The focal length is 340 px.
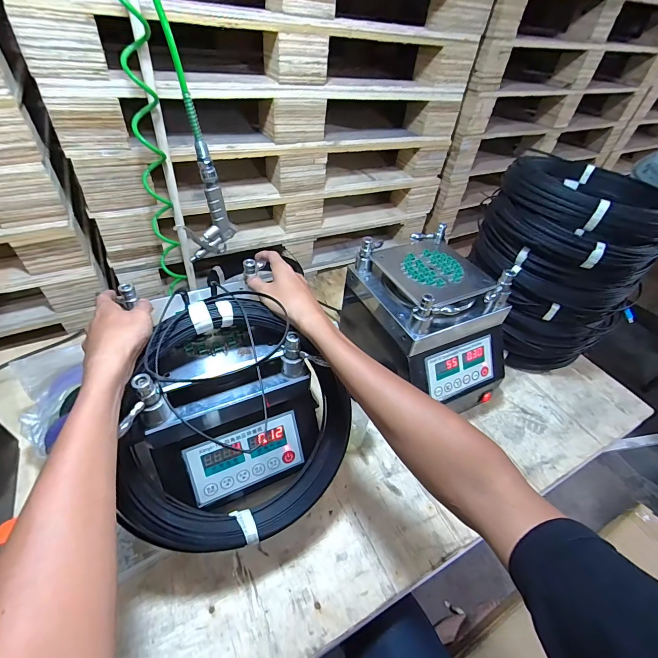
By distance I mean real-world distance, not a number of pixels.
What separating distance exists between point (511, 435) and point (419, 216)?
0.811 m

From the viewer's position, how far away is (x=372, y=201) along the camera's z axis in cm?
122.6

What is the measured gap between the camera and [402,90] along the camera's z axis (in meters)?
0.876

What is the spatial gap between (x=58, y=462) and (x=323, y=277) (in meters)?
0.836

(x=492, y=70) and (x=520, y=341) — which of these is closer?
(x=520, y=341)

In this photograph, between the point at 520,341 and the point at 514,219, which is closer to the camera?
the point at 514,219

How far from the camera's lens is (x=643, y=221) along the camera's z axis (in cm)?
55.8

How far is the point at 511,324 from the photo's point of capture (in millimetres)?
753

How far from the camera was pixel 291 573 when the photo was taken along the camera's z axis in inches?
19.95

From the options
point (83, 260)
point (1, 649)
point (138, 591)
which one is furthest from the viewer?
point (83, 260)

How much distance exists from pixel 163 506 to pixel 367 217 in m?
0.983

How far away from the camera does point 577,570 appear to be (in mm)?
227

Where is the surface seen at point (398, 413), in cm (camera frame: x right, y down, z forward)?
(7.0, 8.5, 34.7)

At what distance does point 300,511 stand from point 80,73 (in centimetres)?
82.6

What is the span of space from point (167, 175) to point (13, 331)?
1.851 ft

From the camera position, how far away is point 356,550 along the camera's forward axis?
53.4 centimetres

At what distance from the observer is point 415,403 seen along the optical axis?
348 mm

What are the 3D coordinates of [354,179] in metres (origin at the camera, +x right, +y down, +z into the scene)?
(0.076, -0.452, 1.039)

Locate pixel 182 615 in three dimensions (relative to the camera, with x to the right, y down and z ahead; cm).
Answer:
(-19.8, 38.6, 46.4)

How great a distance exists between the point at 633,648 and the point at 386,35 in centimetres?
106.2

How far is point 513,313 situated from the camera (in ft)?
2.412

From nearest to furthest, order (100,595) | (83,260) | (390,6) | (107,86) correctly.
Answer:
(100,595)
(107,86)
(83,260)
(390,6)

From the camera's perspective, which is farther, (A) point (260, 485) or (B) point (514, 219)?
(B) point (514, 219)
